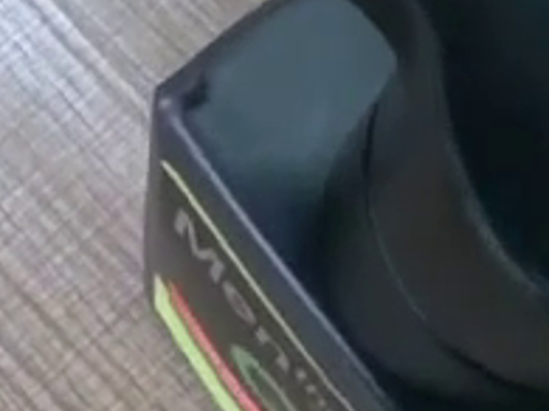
the spot at pixel (49,249) distance from viewpoint:
176 mm
measured distance the spot at pixel (74,40) to the spot at pixel (128,21):
12 mm
3D distance between the spot at pixel (446,15) and the spot at pixel (49,249):
133 mm
lens-to-spot at pixel (446,15) distance:
57 mm
